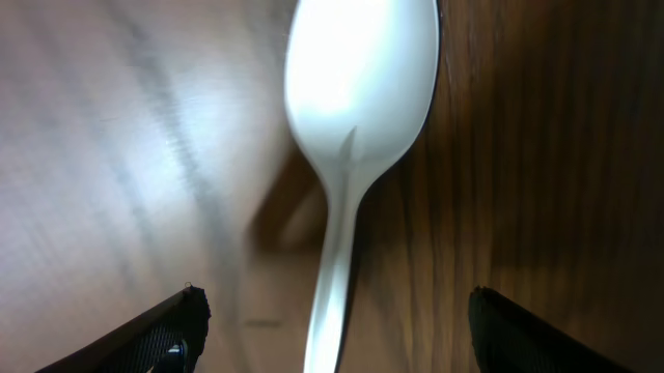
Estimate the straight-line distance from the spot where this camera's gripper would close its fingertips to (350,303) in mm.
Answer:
25

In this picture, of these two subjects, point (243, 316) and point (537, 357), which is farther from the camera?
point (243, 316)

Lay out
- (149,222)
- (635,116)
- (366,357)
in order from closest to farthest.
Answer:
(635,116), (149,222), (366,357)

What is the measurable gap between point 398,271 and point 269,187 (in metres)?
0.051

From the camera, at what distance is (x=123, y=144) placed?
0.098m

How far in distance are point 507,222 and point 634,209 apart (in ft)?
0.119

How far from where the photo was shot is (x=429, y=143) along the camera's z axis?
94 mm

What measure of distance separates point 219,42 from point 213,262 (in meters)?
0.069

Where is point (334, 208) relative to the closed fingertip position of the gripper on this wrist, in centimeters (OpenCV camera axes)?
(0.1, -2.7, 0.8)

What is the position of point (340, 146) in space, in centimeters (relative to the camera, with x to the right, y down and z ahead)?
(0.2, -1.1, 9.2)

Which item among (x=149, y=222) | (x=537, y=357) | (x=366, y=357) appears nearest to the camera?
(x=537, y=357)

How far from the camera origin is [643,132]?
9.0 centimetres

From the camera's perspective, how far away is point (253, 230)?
10.8 centimetres

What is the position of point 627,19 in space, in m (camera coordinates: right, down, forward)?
(0.069, -0.040, 0.079)

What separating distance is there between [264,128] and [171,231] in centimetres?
4.8

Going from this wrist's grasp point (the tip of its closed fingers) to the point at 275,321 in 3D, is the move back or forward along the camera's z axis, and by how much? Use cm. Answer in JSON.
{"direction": "forward", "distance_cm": 2.8}

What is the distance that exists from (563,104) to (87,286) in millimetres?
164

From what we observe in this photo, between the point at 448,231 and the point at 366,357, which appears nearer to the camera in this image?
the point at 448,231

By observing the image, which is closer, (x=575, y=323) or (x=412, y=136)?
(x=412, y=136)

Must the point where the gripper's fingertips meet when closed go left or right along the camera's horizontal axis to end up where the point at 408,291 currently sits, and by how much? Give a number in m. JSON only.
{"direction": "right", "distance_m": 0.026}

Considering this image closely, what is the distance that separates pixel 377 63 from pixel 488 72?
0.029 meters

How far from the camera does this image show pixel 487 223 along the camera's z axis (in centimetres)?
10.3

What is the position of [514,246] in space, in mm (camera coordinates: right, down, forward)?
(57, 19, 106)

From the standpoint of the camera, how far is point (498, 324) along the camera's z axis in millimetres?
78

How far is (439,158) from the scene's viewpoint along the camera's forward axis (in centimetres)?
9.5

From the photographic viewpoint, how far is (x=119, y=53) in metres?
0.088

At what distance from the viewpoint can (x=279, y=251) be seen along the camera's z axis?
0.363ft
